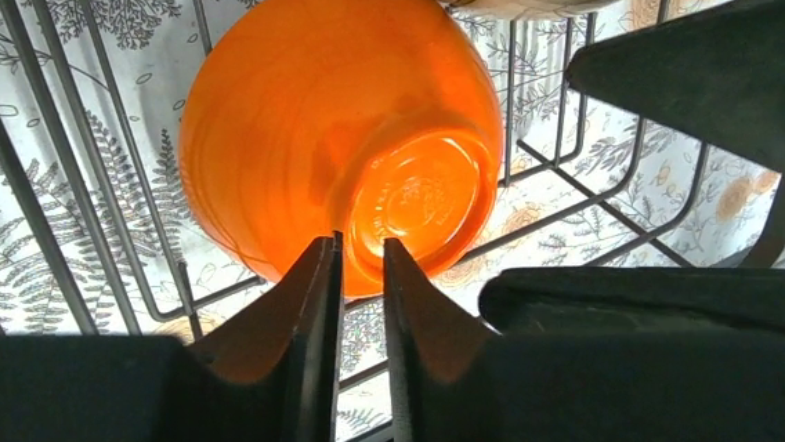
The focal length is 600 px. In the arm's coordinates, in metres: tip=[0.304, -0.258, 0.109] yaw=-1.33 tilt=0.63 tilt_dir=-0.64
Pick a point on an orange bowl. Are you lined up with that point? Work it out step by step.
Orange bowl: at (342, 126)
Spot straight below the gripper: (327, 209)
Offset right in the picture ≈ 0.007 m
Offset up in the picture ≈ 0.021 m
Picture right, in the arm's axes = (cos(yaw), sin(yaw)) = (cos(-1.33), sin(-1.33)) = (0.238, -0.971)
Picture up, in the arm's axes = (-sin(yaw), cos(yaw)) = (0.971, 0.238)
Move = offset right × picture right + offset up × picture up = 0.007 × (0.238, -0.971) + 0.021 × (0.971, 0.238) = (0.022, -0.002) m
New position = tip + move = (0.304, -0.258) + (0.022, -0.002) = (0.326, -0.260) m
Length of the move = √(0.022² + (-0.002)²) = 0.022 m
Lined up (within 0.02 m)? 0.022 ≥ 0.02, so no
